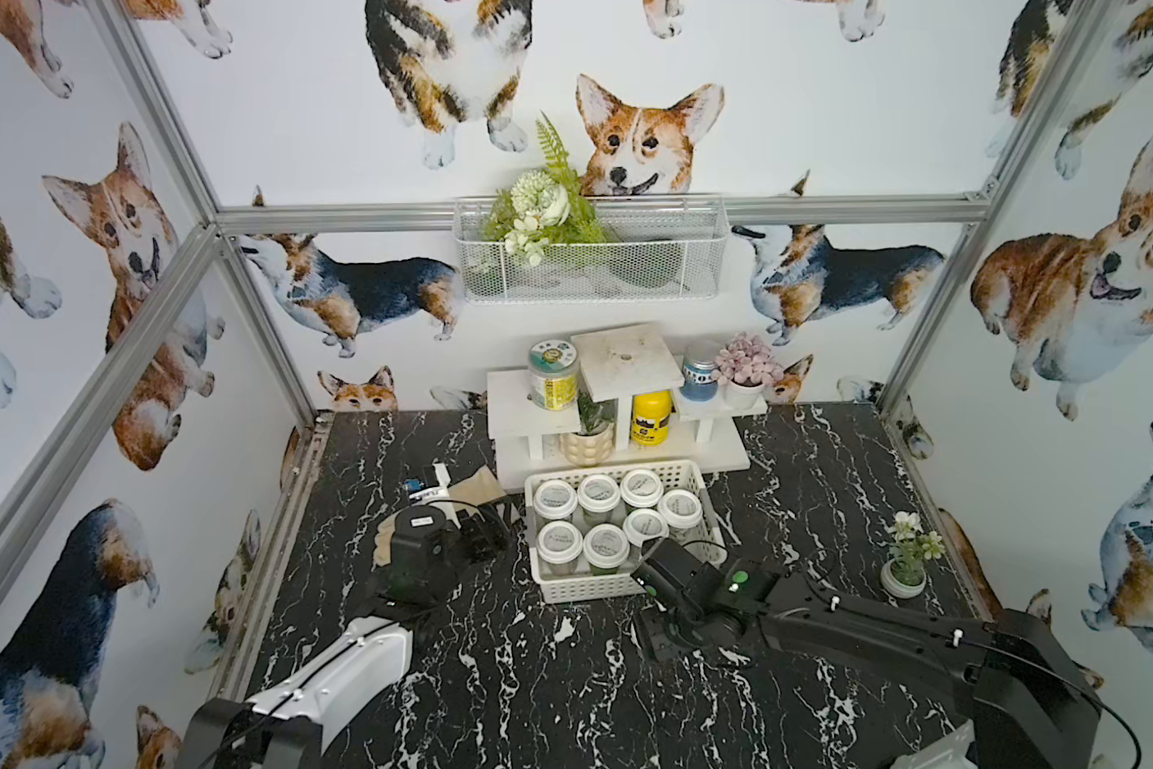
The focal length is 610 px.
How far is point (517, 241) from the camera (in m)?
0.819
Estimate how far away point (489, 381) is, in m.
1.058
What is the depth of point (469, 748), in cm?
83.3
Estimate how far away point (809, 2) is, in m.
0.766
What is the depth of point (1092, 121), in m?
0.787
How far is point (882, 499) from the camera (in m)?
1.100
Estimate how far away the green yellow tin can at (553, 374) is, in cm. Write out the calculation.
Edge pixels: (553, 338), (553, 411)
True span: about 11.6 cm
Span in the image = 411 - 338 = 73 px
Distance = focal length * true span / span in the image = 610 * 11.6 / 73 = 96.9 cm
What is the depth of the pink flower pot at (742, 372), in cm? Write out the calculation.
Edge pixels: (719, 349), (764, 394)
True span: about 9.9 cm
Span in the image = sqrt((764 - 719)^2 + (394 - 349)^2) = 64 px
Distance = focal length * true span / span in the image = 610 * 9.9 / 64 = 94.4 cm
